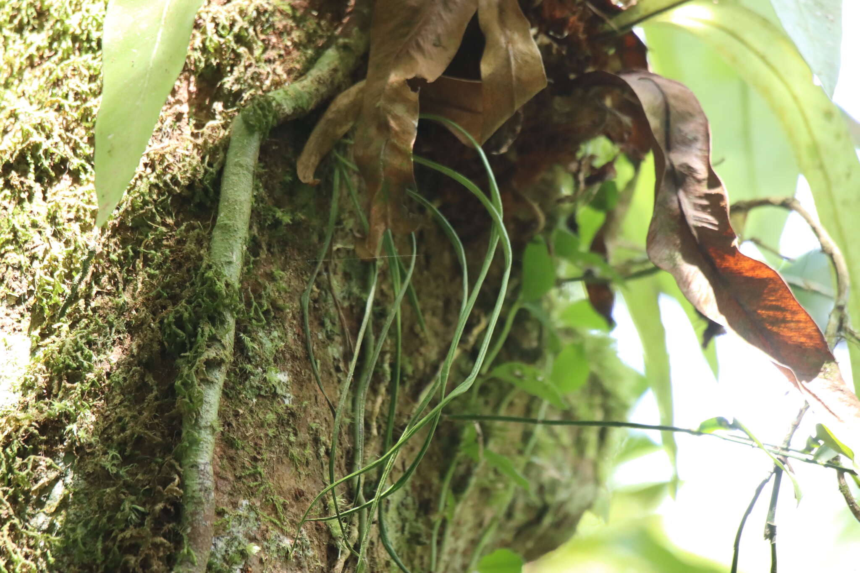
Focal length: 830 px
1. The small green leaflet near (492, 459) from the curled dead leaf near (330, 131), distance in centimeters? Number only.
20.6
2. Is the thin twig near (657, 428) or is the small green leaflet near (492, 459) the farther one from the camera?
small green leaflet
